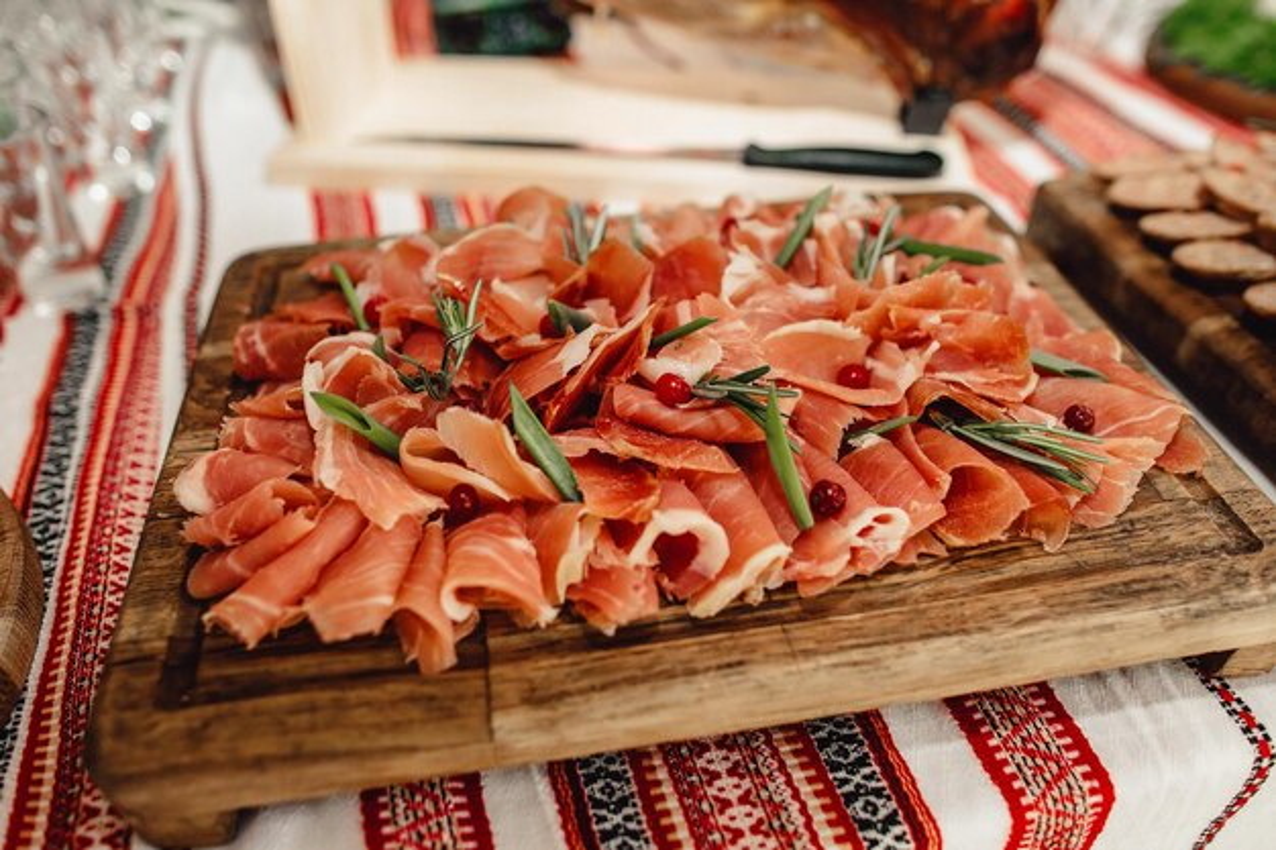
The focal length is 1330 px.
Depth reading at the rosemary sprig @ (1030, 447)? Answer in m. Number only.
0.567

What's the camera's distance to the knife @ (730, 155)? Answer in m. Number only.
0.873

closer one? the black knife handle @ (846, 160) / the rolled ham slice @ (286, 577)
rolled ham slice

Please tell me the depth of pixel (855, 80) as seen from the camera. Answer in m. Number only.
1.019

